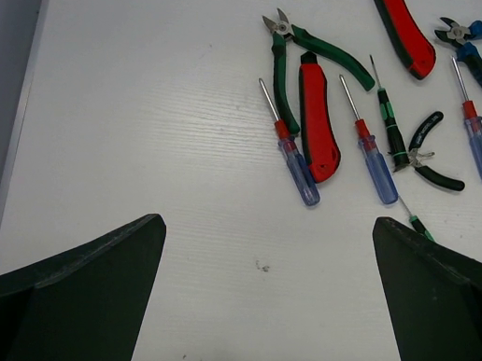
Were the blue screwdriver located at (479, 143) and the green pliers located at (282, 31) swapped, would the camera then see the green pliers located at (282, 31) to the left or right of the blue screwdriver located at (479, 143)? Right
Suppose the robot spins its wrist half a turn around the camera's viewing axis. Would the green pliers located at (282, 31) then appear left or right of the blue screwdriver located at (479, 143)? Right
